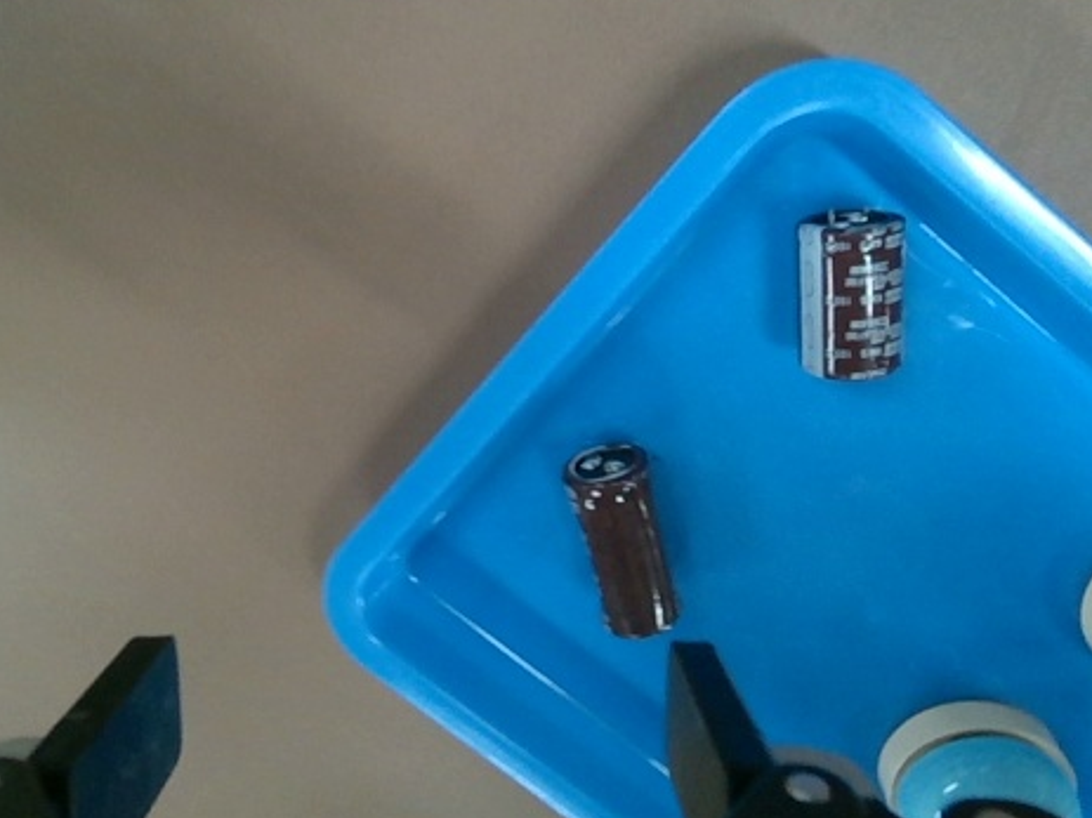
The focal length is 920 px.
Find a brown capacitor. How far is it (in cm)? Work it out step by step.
Position in the image: (604, 477)
Edge pixels: (601, 446), (643, 637)
Apparent span = √((643 − 601)² + (637 − 446)²) = 196 px
Actual span ≈ 6.7 cm
Distance from the camera = focal length × actual span ÷ apparent span = 920 × 6.7 ÷ 196 = 31.4 cm
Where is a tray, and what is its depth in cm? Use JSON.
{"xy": [887, 543], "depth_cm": 31.5}
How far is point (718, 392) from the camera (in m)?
0.307
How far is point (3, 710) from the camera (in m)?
0.420
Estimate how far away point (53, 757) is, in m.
0.116
